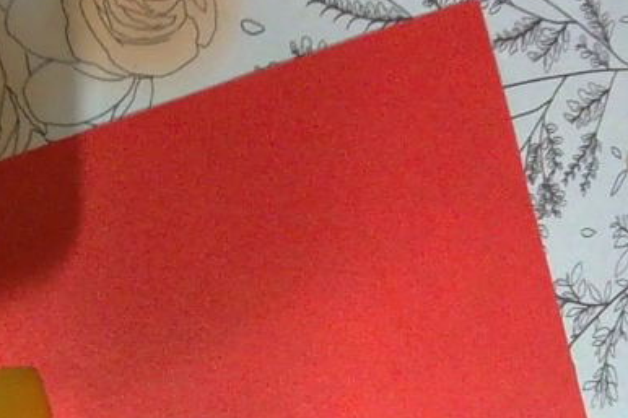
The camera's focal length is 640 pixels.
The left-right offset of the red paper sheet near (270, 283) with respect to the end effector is 1.7 cm left.
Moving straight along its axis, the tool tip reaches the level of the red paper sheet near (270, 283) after 3.1 cm.
